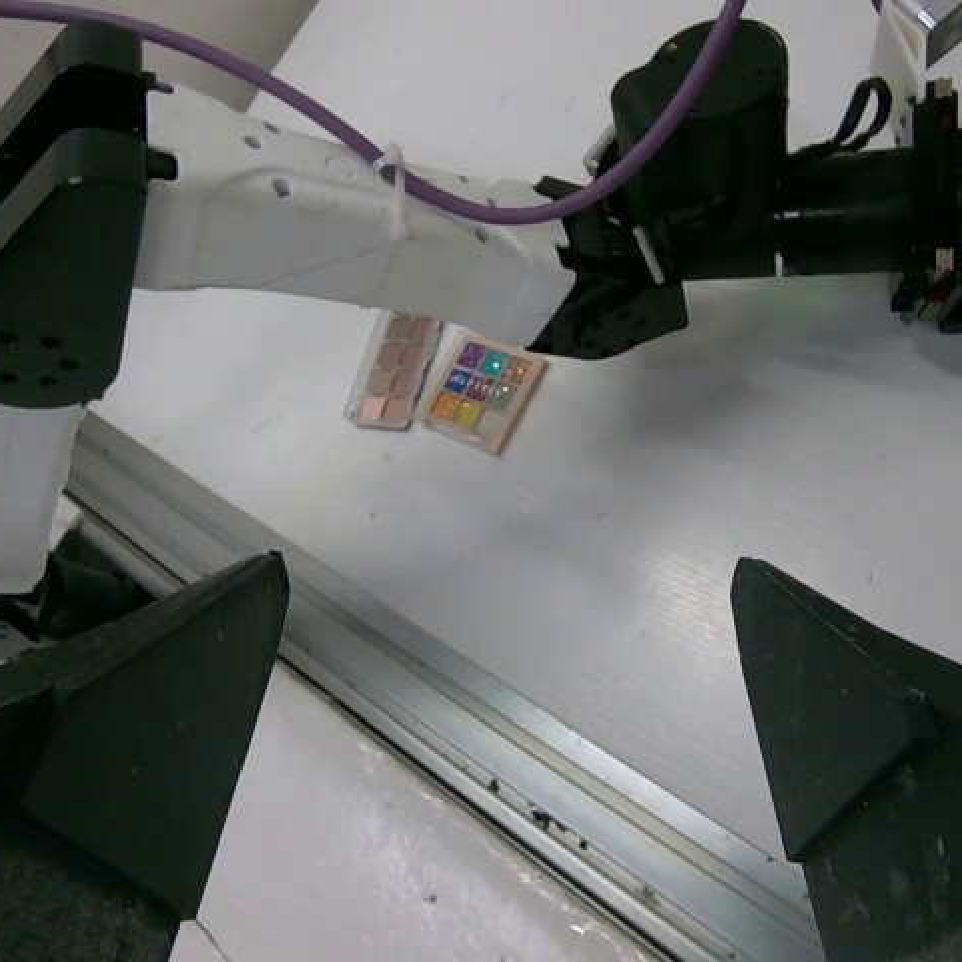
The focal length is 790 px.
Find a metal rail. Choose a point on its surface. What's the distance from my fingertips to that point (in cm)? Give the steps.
Where the fingertips would meet: at (504, 576), depth ≈ 14.9 cm
Metal rail: at (538, 742), depth ≈ 41.9 cm
Ahead = object depth - fingertip depth = 41.9 - 14.9 = 27.0 cm
Right of the fingertips ≈ 0.7 cm
Down from the fingertips ≈ 12.3 cm
Straight-line distance = √(ahead² + right² + down²) = √(27.0² + 0.7² + 12.3²) = 29.7 cm
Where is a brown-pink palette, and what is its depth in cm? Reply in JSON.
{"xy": [393, 367], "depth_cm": 55.5}
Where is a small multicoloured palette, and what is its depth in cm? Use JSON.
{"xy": [486, 385], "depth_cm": 51.4}
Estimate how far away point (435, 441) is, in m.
0.519
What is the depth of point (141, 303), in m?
0.731
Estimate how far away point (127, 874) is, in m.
0.096
